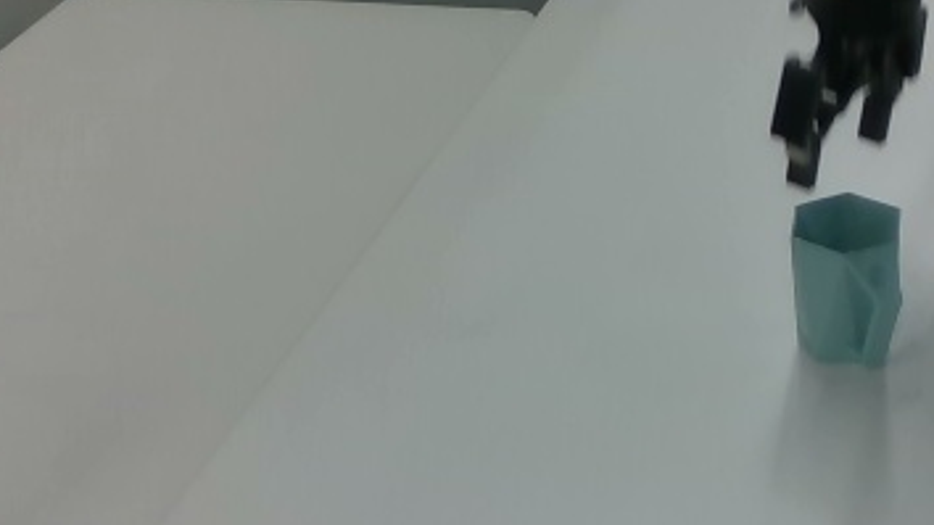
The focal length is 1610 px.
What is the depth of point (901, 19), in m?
1.061
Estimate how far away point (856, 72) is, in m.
1.089
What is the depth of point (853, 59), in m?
1.089
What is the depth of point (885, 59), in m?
1.108
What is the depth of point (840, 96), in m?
1.092
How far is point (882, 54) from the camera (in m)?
1.106
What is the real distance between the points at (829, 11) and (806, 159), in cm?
10.3
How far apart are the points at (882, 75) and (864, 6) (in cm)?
9.9
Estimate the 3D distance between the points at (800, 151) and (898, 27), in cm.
10.6
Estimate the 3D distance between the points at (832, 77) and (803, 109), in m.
0.037
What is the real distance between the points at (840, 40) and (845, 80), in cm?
3.3
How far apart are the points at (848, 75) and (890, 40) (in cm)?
5.0
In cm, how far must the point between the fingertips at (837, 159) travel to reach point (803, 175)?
5.7
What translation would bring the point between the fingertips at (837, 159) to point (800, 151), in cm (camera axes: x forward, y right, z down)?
-4.9, -3.5, 0.1
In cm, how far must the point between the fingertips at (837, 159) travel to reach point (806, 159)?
6.1
